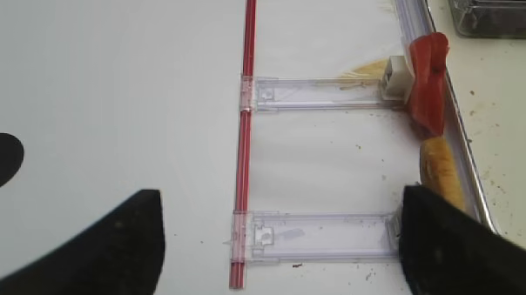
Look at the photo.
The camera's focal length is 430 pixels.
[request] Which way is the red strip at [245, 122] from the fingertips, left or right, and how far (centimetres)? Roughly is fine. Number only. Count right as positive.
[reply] -3
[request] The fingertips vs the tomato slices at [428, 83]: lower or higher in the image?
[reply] lower
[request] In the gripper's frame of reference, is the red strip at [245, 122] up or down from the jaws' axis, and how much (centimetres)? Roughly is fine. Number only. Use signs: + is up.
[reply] -8
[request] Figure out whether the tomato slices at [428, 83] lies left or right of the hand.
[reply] right
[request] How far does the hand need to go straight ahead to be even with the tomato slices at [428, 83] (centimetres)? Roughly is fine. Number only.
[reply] 23
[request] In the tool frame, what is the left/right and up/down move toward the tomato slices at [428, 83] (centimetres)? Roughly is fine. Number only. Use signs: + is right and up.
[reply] 12, -3
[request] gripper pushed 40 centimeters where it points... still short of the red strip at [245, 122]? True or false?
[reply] false
